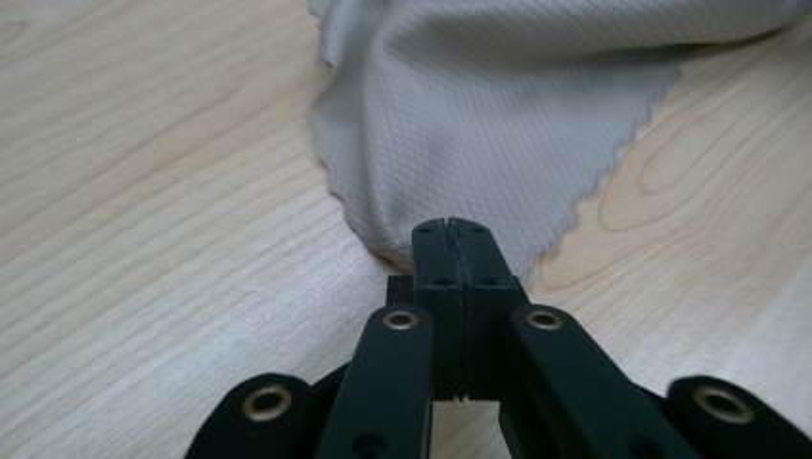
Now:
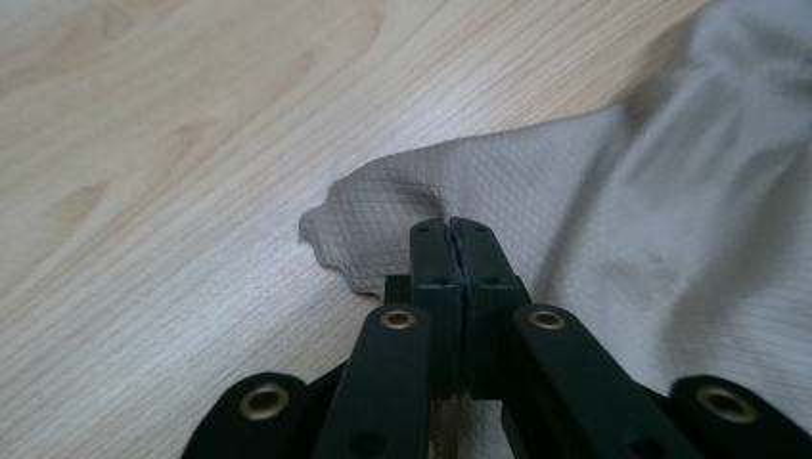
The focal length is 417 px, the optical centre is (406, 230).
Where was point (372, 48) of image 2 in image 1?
out of view
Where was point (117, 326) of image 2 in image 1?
[141, 41]
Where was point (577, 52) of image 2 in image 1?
out of view
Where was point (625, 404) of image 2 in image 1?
on the gripper
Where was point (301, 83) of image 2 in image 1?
out of view
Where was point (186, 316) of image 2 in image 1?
[187, 37]
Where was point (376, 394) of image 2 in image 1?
on the gripper
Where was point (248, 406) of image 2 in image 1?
on the gripper
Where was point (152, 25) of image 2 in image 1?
out of view
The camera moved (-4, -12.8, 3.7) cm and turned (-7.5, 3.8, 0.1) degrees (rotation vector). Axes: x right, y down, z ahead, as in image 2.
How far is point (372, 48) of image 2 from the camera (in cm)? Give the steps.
Same point in image 1: out of view, so can't triangulate
Depth by eye ≈ 15.8 cm
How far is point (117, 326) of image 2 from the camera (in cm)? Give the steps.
Same point in image 1: (141, 41)
Lens distortion: small
Without the rotation = (141, 41) rotated by (7.5, -3.8, -0.1) degrees = (78, -40)
Parallax in y = -40 - 326 = -366 px
Pixels from centre = -40 - 230 = -270 px
Depth = (focal length · move down - pixels from centre · move ahead) / parallax = (417 · (-12.8) - (-270) · 3.7) / (-366) = (-5337.6 - (-999)) / (-366) = -4338.6 / (-366) = 11.9 cm
